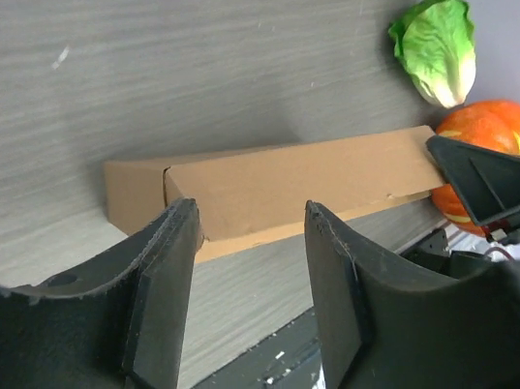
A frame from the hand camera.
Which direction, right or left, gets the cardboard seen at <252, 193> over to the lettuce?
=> Right
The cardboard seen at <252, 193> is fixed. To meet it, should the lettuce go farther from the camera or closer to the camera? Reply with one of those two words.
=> Closer
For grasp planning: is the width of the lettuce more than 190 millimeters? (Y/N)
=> N
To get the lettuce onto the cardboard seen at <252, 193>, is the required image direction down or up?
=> Down
